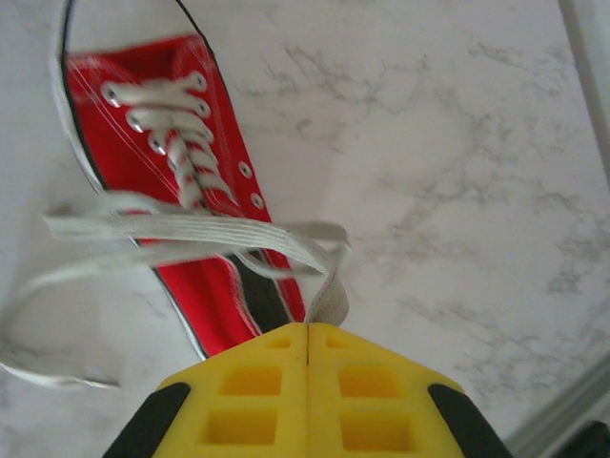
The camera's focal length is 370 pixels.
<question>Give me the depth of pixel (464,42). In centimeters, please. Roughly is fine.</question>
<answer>38cm</answer>
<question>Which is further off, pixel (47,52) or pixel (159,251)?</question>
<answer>pixel (47,52)</answer>
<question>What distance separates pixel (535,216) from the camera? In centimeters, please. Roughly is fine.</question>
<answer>40cm</answer>
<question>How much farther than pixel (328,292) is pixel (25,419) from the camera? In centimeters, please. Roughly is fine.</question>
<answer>9cm</answer>
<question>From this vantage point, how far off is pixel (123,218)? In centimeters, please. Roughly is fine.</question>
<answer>18cm</answer>
